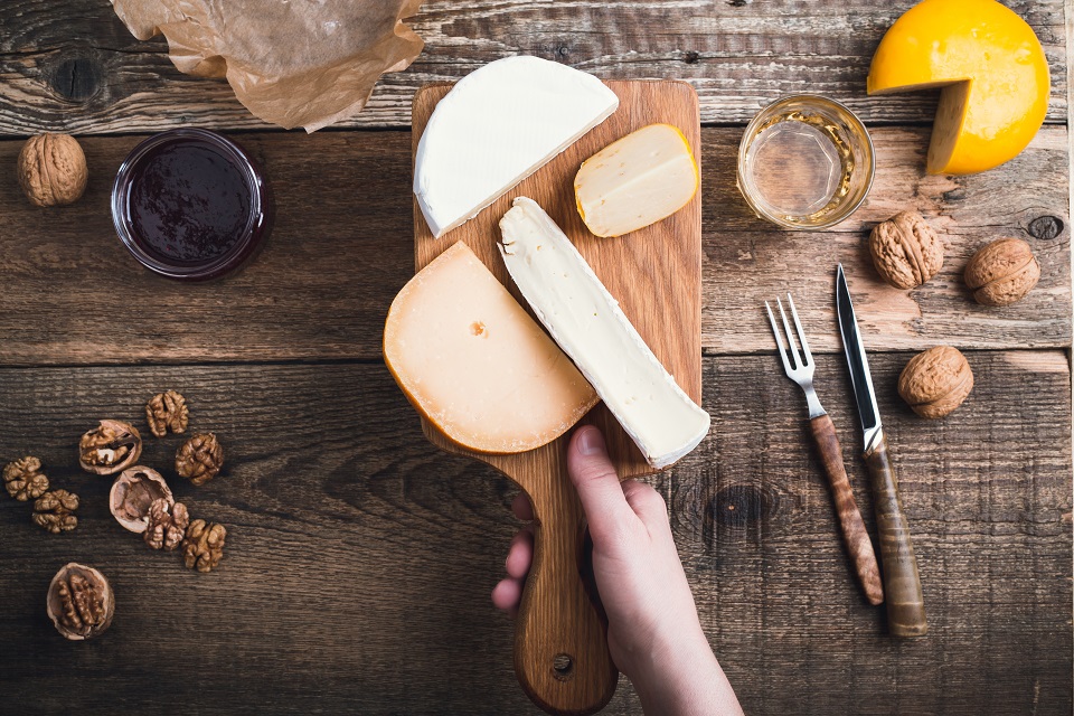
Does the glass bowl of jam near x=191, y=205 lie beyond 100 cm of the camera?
no
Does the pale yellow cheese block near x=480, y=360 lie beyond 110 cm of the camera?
no
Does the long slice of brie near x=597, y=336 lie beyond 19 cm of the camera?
yes
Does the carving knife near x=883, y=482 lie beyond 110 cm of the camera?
no
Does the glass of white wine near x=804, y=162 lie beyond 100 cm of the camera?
no
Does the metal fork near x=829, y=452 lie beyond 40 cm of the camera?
yes
